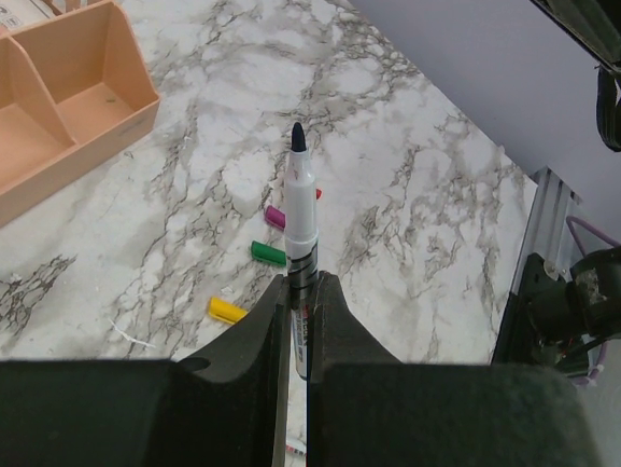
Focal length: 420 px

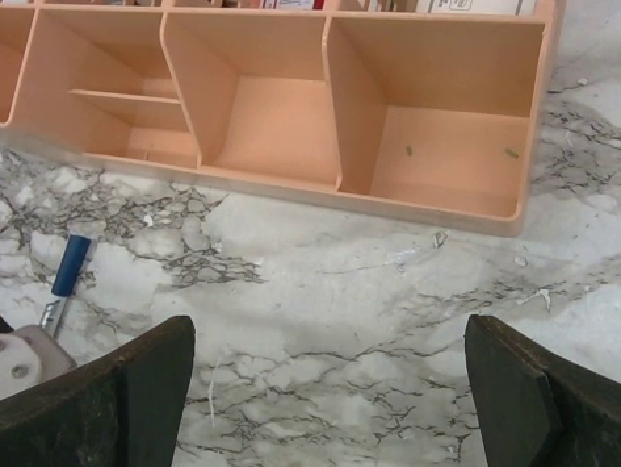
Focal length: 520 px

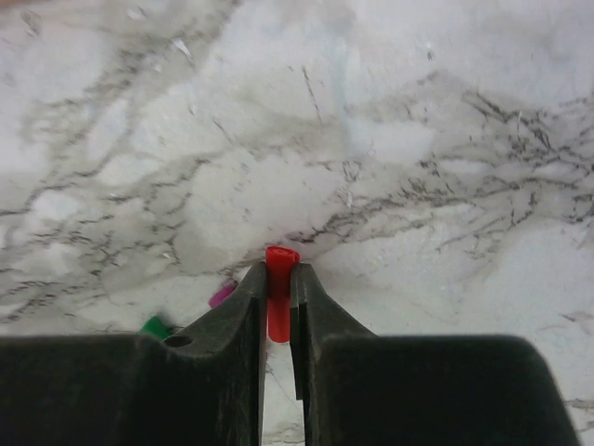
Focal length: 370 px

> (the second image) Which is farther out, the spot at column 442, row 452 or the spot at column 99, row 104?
the spot at column 99, row 104
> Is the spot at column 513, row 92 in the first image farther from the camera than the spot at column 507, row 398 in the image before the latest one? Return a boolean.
true
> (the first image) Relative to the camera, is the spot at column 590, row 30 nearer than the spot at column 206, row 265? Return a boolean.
true
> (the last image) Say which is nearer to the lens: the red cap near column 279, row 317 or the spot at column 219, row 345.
the spot at column 219, row 345
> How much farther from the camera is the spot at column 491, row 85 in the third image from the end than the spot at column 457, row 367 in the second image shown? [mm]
412 mm
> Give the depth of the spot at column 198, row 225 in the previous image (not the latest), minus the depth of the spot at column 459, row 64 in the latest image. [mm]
185 mm
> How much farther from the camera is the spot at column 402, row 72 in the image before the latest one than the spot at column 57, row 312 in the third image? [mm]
58 mm
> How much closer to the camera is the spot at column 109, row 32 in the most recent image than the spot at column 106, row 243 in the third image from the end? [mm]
189 mm
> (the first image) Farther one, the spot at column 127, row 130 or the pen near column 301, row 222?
the spot at column 127, row 130
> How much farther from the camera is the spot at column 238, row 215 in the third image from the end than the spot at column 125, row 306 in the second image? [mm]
59 mm
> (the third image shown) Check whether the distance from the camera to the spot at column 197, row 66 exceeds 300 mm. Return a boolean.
false
